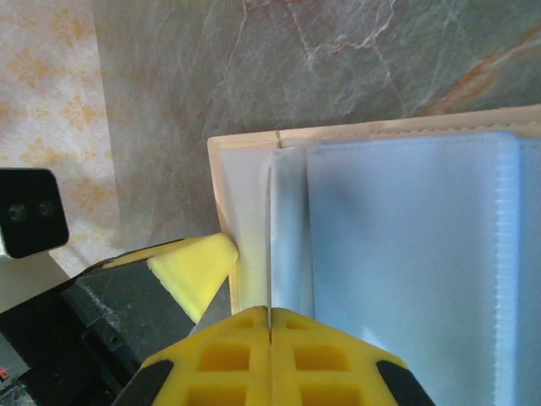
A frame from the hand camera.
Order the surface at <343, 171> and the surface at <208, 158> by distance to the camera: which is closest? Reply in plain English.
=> The surface at <343, 171> is nearer the lens.
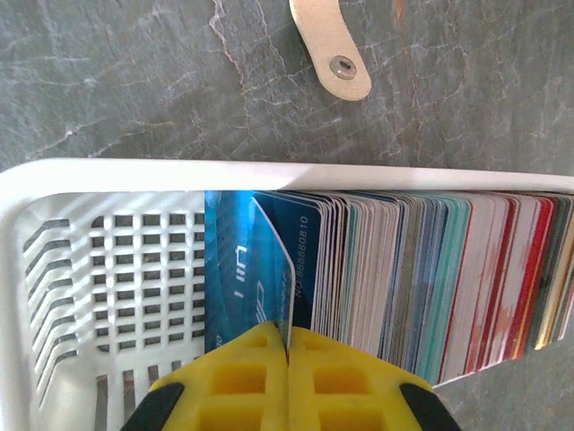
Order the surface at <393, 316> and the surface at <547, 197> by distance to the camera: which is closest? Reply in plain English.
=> The surface at <393, 316> is nearer the lens.
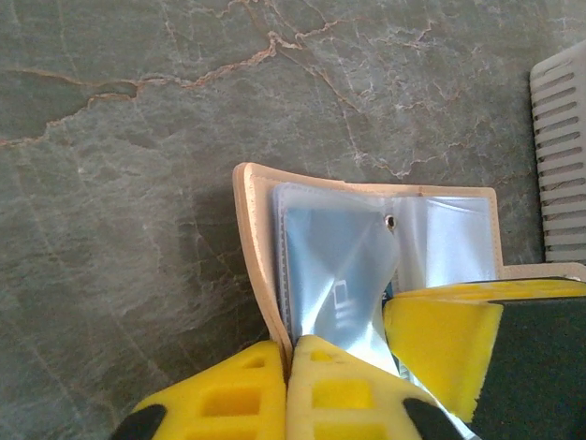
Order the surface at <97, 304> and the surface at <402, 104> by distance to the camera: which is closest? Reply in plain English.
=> The surface at <97, 304> is nearer the lens.
